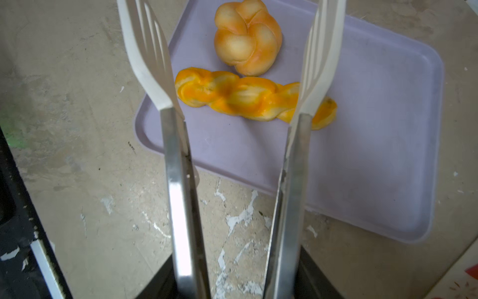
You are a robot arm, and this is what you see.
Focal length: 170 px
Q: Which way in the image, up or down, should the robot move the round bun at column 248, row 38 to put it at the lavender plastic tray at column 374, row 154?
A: down
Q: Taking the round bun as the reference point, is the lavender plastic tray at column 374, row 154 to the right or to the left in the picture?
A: right
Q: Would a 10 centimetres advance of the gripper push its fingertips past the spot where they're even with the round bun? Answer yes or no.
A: no
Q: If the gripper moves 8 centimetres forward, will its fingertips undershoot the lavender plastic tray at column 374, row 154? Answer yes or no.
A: yes
